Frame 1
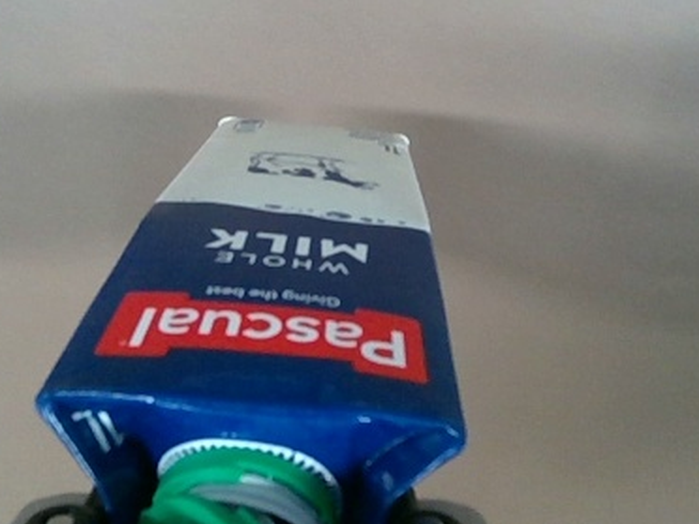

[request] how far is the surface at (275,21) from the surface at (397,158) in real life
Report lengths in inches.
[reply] Around 7.4 in.
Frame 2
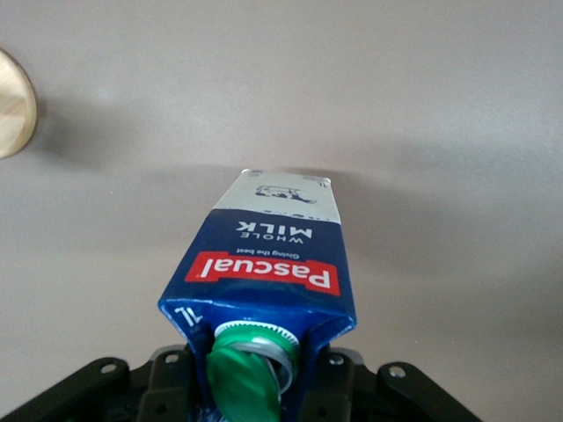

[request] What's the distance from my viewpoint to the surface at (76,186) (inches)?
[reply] Maybe 16.0 in.
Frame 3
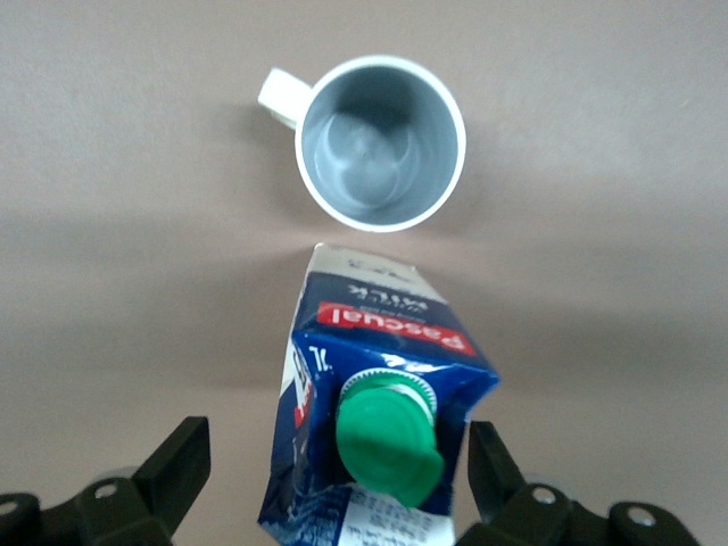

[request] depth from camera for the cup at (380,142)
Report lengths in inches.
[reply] Looks like 11.8 in.
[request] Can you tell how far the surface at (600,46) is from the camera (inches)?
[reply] Its depth is about 11.5 in.
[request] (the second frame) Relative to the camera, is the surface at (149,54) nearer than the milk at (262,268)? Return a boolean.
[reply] False
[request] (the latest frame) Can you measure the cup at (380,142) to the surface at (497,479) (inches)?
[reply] It comes to 9.3 in.
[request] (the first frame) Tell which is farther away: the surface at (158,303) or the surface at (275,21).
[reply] The surface at (275,21) is more distant.
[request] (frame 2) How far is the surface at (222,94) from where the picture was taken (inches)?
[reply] Its depth is about 14.7 in.
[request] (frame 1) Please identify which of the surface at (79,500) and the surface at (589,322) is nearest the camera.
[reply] Closer: the surface at (79,500)
